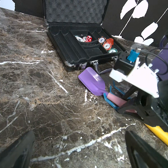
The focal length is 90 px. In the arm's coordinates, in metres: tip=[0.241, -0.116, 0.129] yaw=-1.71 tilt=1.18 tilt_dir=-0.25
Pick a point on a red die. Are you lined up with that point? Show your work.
Red die: pixel (88, 38)
Going straight down, the gripper lands at: (63, 149)
Offset right in the image ~ 0.065 m
Offset up in the image ~ 0.370 m
Image right, in the arm's axes = (cos(yaw), sin(yaw)) = (cos(-1.71), sin(-1.71)) = (-0.139, -0.990)
Image up, in the arm's axes = (-sin(yaw), cos(yaw)) = (0.990, -0.139)
Move = offset right * image right + offset up * image up = 0.065 * (-0.139, -0.990) + 0.370 * (0.990, -0.139) = (0.357, -0.116) m
New position = tip + move = (0.241, -0.116) + (0.357, -0.116) = (0.598, -0.232) m
Distance to move = sqrt(0.357**2 + (-0.116)**2) = 0.375 m
Lined up (within 0.02 m)? 0.375 >= 0.02, so no
